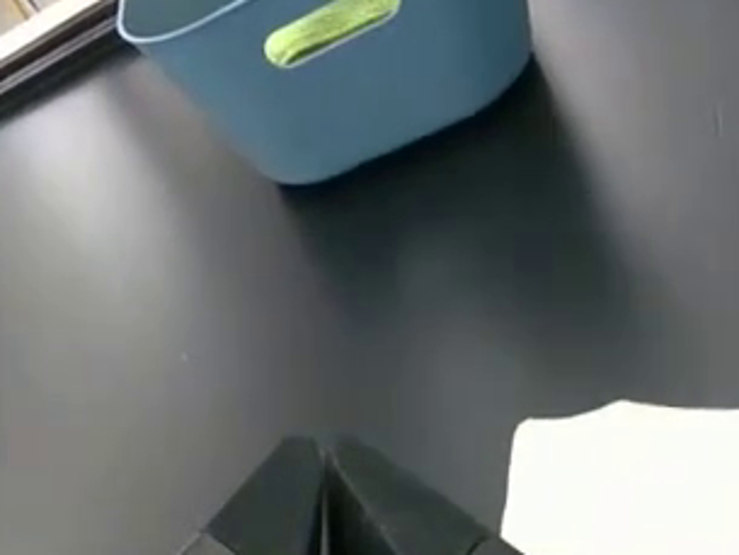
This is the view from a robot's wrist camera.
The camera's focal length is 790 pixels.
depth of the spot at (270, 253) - 15.9 inches
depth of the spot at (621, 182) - 13.5 inches
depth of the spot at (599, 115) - 14.6 inches
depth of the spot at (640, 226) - 12.8 inches
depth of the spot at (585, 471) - 10.6 inches
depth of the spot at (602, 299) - 12.2 inches
